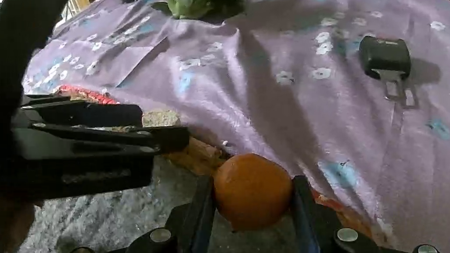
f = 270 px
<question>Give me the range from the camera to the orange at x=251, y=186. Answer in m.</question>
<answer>0.102</answer>
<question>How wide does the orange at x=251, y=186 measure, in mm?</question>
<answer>32</answer>
